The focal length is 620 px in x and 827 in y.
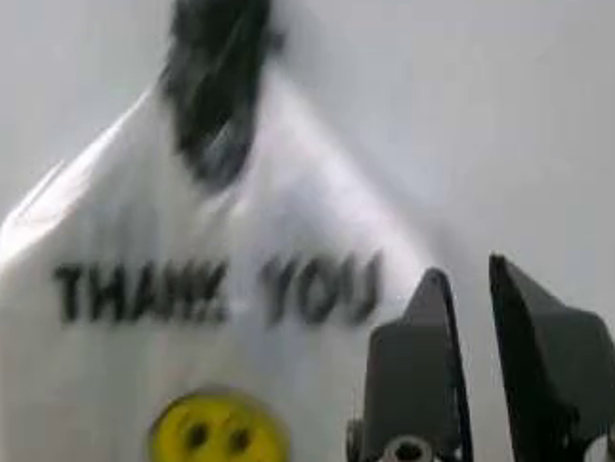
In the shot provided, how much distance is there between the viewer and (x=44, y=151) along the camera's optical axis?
0.517 metres

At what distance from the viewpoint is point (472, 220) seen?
43.4 centimetres

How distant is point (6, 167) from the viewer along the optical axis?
52.5 centimetres

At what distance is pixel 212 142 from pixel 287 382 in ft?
0.444

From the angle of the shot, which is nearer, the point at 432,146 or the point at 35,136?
the point at 432,146

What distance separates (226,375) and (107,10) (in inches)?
8.89

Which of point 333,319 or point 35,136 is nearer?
point 333,319

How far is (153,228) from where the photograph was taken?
46.8 cm

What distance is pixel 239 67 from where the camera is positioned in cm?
44.4

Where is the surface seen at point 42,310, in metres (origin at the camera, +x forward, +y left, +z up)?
(0.479, 0.187, -0.044)

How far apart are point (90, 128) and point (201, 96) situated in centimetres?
10.6

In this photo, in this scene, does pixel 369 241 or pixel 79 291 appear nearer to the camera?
pixel 369 241

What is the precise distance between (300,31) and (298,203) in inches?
3.97

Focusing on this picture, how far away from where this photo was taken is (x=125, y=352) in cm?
47.4

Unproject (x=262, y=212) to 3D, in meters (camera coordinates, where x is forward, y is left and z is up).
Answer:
(0.438, 0.029, 0.008)

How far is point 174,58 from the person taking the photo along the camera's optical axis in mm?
468

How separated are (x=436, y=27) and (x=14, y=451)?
38.6cm

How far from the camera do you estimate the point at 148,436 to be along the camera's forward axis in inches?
18.46

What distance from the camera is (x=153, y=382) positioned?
46.8 centimetres

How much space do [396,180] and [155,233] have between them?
17.5 centimetres

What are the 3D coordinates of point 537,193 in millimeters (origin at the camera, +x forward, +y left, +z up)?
(423, -163, 20)
